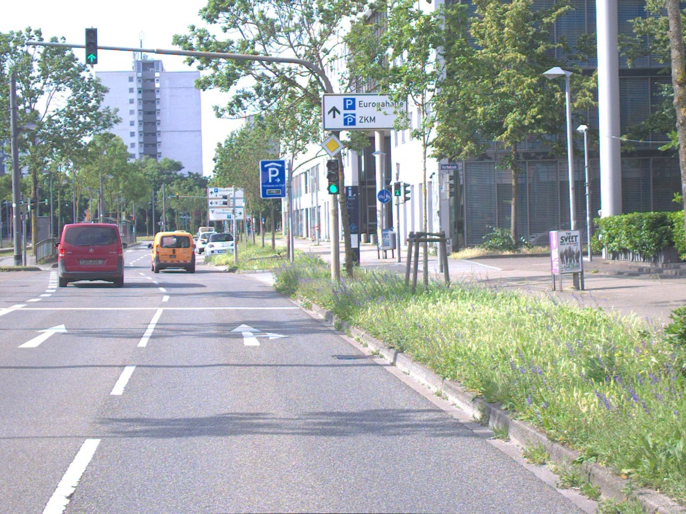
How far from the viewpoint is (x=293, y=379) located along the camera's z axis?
616 inches

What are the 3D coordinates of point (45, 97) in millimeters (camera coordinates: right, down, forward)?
(-15572, -8304, 76683)

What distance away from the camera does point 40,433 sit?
36.9ft

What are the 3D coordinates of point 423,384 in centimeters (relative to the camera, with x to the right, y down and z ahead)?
(83, 130, 1517)

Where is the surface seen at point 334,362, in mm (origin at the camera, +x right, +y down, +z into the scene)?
(-107, 1281, 17928)

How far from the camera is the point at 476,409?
40.5 feet

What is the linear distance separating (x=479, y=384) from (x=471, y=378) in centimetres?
65

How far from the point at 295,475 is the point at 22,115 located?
6347cm

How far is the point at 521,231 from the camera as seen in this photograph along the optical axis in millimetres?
59458

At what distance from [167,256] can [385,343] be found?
4133cm

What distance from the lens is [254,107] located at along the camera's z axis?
37232mm

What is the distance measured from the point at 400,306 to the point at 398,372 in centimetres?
581

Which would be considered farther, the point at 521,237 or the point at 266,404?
the point at 521,237

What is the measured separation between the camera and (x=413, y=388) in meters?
14.8

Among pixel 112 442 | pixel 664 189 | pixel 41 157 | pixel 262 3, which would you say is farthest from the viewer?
pixel 41 157

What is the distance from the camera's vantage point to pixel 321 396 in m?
13.9

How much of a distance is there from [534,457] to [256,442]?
2180mm

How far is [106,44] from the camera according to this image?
33061mm

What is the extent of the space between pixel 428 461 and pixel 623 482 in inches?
84.6

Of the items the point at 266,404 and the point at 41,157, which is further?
the point at 41,157

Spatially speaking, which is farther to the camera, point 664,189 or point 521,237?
point 664,189

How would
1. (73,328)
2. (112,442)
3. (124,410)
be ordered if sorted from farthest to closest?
(73,328), (124,410), (112,442)

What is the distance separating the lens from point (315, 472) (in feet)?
31.2
